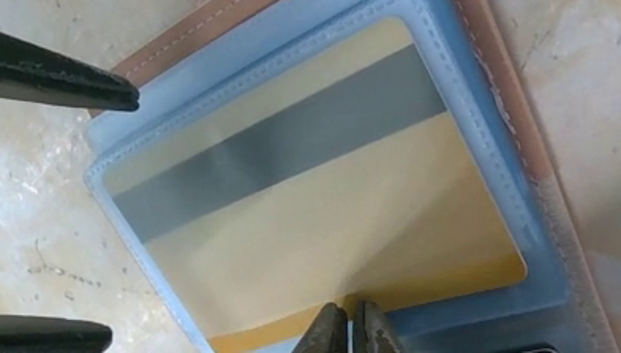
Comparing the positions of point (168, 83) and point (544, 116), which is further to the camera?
point (168, 83)

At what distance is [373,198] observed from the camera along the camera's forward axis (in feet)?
0.439

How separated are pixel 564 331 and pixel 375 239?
41 mm

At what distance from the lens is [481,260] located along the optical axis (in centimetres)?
12.7

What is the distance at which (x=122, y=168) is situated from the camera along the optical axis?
0.162m

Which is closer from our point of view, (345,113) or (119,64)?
(345,113)

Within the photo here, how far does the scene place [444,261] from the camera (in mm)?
131

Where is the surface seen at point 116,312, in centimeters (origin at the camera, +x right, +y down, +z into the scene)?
(-5.6, 3.9, 20.0)

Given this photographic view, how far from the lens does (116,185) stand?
0.541 feet

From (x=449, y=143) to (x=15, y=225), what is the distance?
15.0 centimetres

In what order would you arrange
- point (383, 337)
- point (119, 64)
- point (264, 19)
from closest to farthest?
point (383, 337) → point (264, 19) → point (119, 64)

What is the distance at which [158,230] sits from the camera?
0.164 metres

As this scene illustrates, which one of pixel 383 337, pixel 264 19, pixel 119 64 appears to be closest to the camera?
pixel 383 337

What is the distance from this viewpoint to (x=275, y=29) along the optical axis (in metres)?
0.138

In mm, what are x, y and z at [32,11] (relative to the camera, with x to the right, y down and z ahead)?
(-72, -43, 188)

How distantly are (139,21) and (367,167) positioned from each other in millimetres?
72

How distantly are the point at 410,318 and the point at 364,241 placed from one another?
0.062ft

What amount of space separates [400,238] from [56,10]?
111 mm

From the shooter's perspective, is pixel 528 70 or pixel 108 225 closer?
pixel 528 70

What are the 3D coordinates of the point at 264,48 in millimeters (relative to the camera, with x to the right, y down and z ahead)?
(-9, -25, 140)

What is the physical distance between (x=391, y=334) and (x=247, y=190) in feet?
0.152

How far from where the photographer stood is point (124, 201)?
165 millimetres

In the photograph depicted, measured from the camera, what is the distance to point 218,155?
148 millimetres
